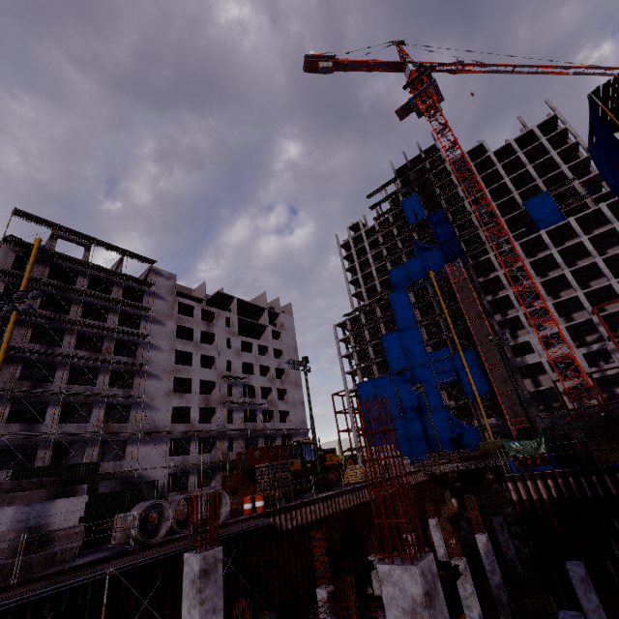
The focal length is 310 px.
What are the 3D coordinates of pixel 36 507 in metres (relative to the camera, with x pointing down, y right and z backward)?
(8.92, -12.32, -13.96)

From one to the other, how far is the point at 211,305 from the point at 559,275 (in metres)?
60.0

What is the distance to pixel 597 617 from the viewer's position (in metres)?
12.5

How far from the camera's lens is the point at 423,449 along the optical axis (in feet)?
175

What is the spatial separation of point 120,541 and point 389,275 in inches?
2580

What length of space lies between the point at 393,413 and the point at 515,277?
33.6 m

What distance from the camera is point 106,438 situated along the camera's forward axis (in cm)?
3434

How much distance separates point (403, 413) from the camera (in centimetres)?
5888

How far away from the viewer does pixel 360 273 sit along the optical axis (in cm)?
7956

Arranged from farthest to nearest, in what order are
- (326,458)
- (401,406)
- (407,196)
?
(407,196)
(401,406)
(326,458)

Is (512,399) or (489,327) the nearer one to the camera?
(512,399)

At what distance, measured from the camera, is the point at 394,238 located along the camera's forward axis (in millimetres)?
74750

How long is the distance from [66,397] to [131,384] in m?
7.89

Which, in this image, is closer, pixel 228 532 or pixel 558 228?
pixel 228 532

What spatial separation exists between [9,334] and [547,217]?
7676 cm

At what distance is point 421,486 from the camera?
116 ft

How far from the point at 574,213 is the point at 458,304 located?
2564 cm

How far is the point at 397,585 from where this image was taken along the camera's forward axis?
4.13 meters

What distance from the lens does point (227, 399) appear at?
159 feet

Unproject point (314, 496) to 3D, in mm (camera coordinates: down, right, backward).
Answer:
(13898, 395, -22984)

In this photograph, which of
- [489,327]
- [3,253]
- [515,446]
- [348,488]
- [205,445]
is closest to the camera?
[515,446]

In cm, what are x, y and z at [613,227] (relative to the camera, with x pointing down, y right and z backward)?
(-1233, 4589, -4669)

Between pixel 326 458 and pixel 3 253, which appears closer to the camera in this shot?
pixel 326 458
